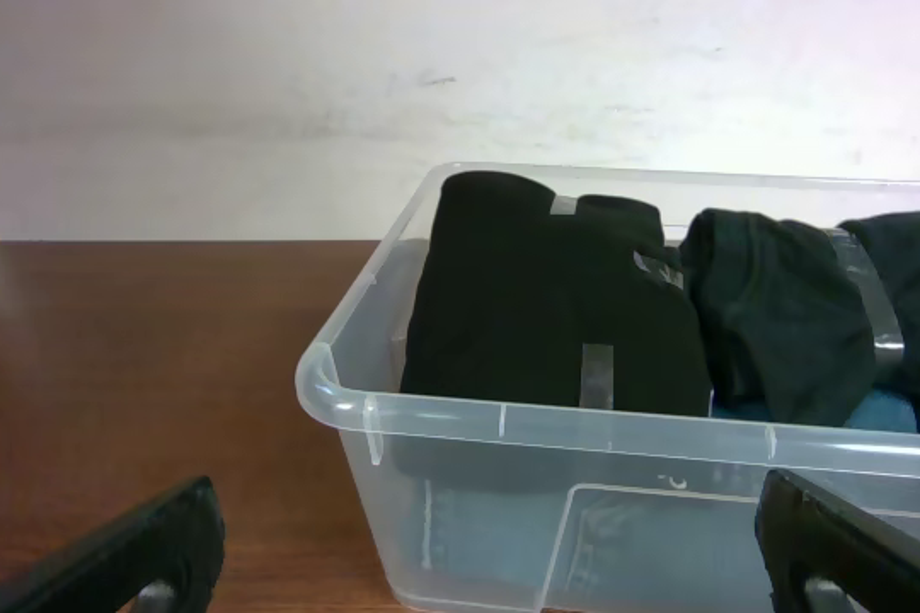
Q1. How far off is the grey strip at (854, 257) from the hand's fingertips? In m, please.
A1. 0.271 m

Q2. Check whether the end effector's approach axis comes within 0.039 m of the container at (557, 508). Reply YES or NO.
A2. NO

Q3. Along the gripper's forward direction, how far do the fingertips have left to the container at (557, 508)? In m, please.
A3. 0.083 m

